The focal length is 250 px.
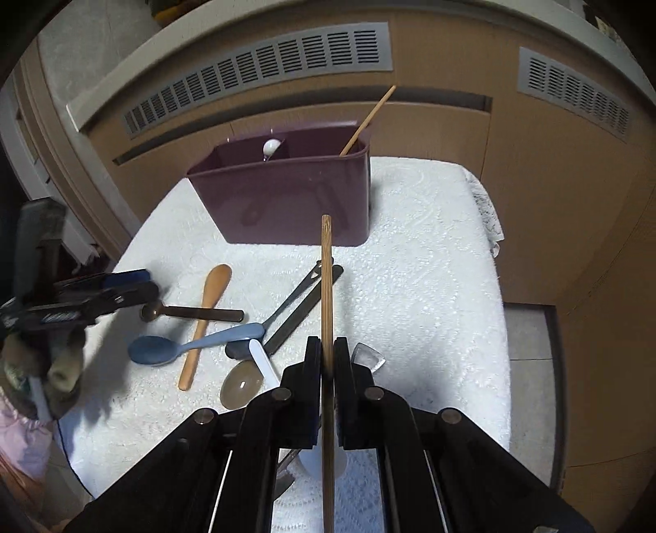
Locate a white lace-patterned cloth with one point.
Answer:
(431, 254)

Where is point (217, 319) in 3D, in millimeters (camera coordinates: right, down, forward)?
(-106, 40, 227)

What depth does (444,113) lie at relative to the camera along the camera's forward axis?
28.8cm

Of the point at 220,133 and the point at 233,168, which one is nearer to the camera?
the point at 233,168

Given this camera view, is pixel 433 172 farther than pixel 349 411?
Yes

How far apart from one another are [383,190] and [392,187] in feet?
0.05

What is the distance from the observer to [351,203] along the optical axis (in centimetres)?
21.7

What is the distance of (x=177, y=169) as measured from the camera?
475mm

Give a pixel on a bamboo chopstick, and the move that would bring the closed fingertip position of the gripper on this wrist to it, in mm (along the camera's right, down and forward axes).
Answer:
(327, 263), offset (-1, -46, 30)

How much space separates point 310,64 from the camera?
27.1 cm

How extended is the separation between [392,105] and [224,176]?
27.0 centimetres

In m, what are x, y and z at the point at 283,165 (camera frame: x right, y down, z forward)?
(-0.036, -0.094, 0.193)

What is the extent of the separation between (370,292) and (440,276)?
70 millimetres

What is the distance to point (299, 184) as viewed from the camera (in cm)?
20.8

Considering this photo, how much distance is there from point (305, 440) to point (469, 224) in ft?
0.93

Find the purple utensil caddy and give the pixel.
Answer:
(283,201)

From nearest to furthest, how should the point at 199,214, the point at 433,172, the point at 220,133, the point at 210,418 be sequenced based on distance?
the point at 210,418, the point at 433,172, the point at 199,214, the point at 220,133

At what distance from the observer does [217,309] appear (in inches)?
9.13

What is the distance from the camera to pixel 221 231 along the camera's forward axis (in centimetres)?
28.4

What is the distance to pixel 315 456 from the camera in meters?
0.15
